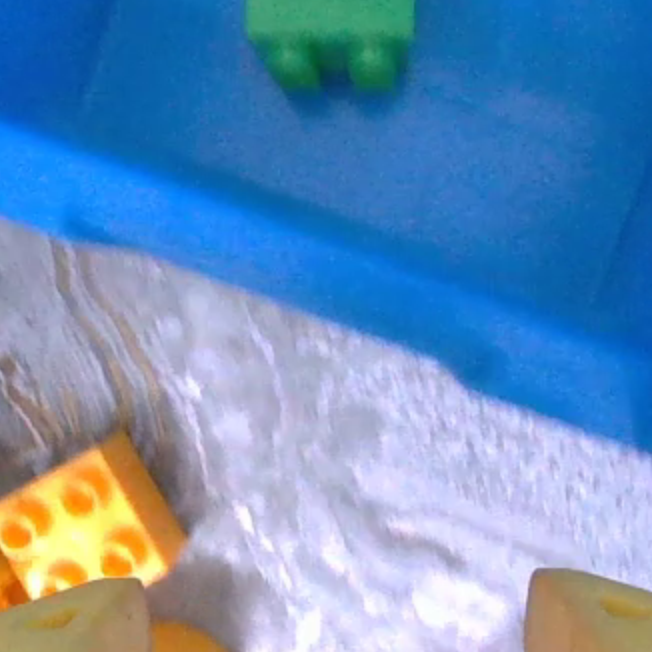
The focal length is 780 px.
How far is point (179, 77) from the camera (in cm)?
17.8
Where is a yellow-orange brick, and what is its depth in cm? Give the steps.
Pixel: (95, 517)
Edges: (16, 573), (159, 493)
Apparent size = √((159 − 16)² + (573 − 493)²) = 164 px
Actual size ≈ 3.5 cm
Depth = focal length × actual size ÷ apparent size = 780 × 3.5 ÷ 164 = 16.6 cm
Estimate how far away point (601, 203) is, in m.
0.174
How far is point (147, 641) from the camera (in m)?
0.094
